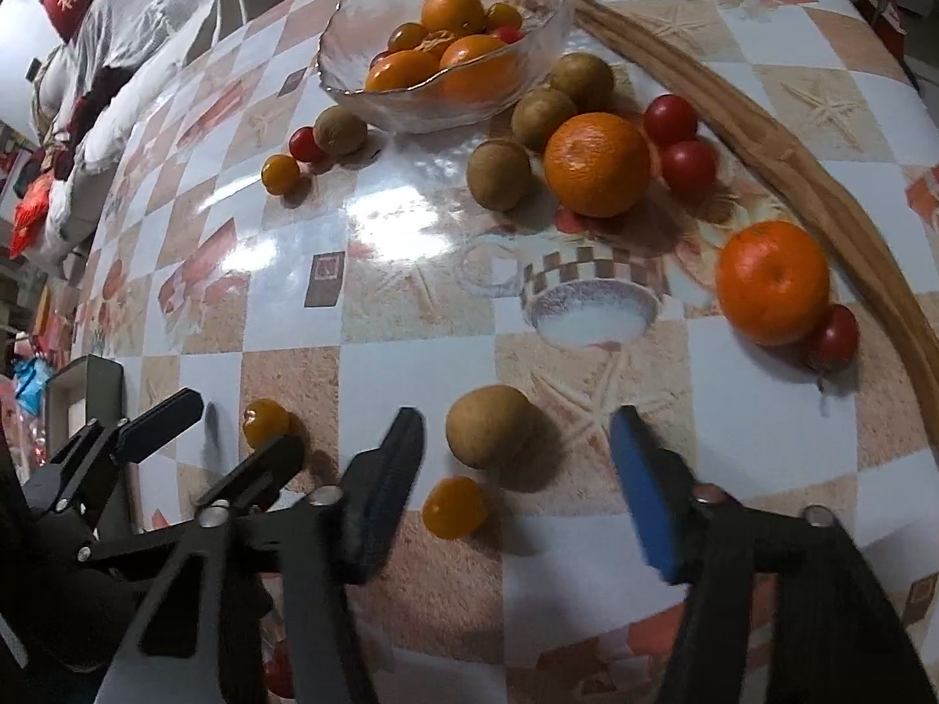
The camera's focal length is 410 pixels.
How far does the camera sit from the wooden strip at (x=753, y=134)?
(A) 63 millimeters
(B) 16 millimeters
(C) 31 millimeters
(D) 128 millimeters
D

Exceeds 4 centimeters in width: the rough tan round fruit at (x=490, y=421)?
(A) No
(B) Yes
A

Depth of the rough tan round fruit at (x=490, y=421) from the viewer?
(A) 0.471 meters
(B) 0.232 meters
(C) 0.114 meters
C

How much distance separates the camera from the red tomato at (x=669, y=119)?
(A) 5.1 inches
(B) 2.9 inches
A

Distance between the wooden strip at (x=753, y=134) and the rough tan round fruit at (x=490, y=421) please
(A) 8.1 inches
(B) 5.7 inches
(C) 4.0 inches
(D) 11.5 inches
B

